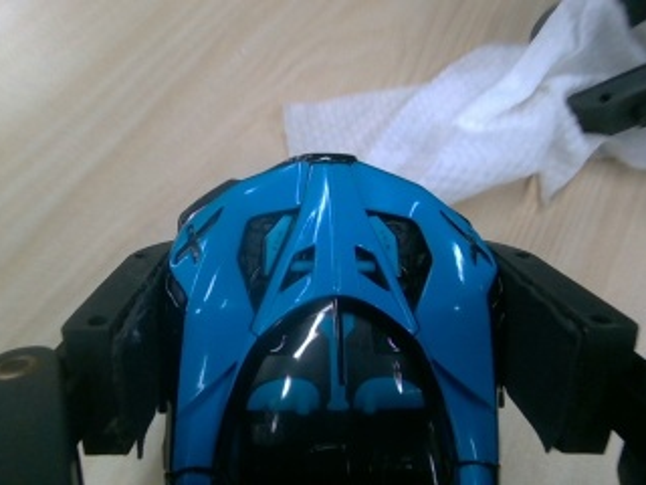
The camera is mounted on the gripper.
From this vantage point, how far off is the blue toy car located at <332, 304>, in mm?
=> Approximately 73 mm.
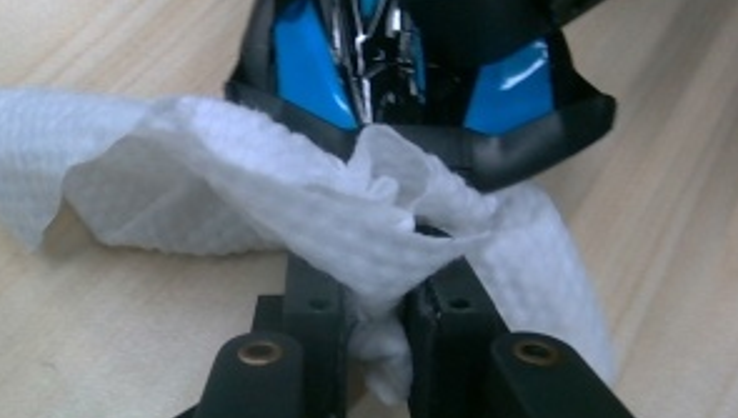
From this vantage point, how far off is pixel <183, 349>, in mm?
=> Approximately 105 mm.
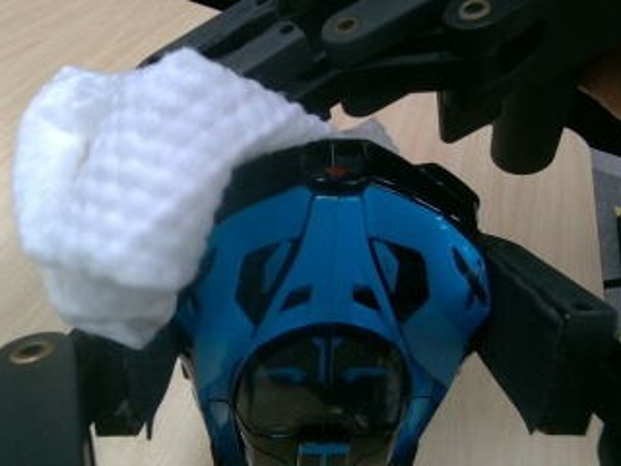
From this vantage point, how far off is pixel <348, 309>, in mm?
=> Approximately 73 mm.
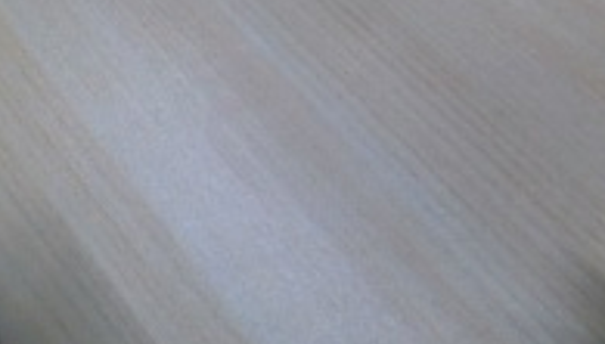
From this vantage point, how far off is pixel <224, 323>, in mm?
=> Approximately 98 mm.
